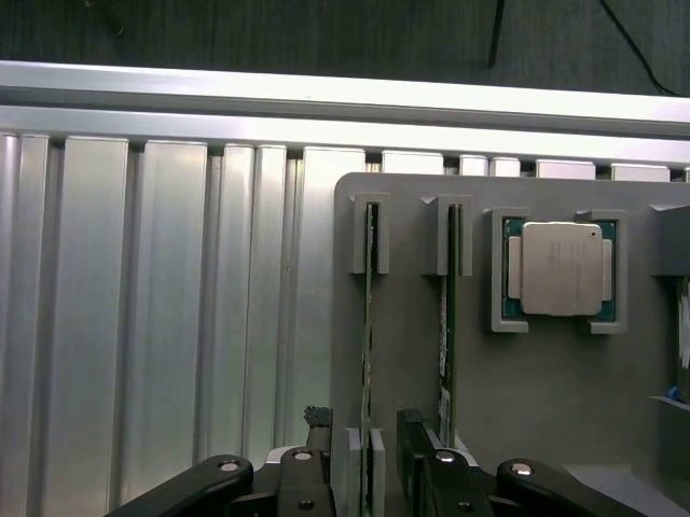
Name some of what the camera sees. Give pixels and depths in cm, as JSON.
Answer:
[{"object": "slatted counter", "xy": [163, 324], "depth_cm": 20.7}, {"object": "ram", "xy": [369, 312], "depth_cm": 18.5}, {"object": "processor chip", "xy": [561, 268], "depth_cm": 19.4}, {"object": "grey holder", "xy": [409, 324], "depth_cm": 20.4}]

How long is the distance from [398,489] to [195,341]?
120mm

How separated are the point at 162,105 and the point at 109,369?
0.135 meters

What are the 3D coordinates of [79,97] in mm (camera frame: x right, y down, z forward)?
(-134, -84, 212)

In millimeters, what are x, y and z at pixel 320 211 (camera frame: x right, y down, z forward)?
(-12, -26, 211)

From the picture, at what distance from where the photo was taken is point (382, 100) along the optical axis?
215 mm

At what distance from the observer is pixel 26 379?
0.671 ft

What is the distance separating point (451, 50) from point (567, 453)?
1.092 metres

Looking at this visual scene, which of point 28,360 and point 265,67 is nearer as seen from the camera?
point 28,360

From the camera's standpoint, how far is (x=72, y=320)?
20.6 cm

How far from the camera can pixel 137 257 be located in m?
0.208

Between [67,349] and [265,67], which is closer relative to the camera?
[67,349]

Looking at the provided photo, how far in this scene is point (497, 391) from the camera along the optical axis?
0.204 m

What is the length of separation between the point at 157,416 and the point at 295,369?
0.233ft

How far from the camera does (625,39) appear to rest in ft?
3.619

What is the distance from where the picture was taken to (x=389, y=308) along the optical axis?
0.204 meters

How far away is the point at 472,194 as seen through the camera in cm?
20.8

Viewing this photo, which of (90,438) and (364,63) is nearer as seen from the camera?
(90,438)
